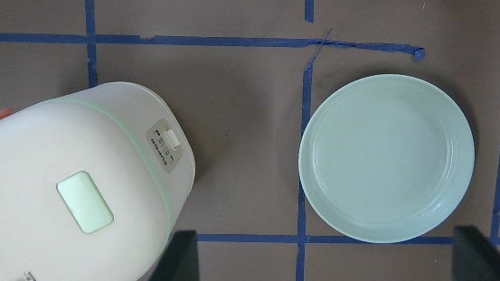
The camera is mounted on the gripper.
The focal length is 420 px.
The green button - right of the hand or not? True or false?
False.
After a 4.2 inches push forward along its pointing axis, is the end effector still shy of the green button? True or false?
True.
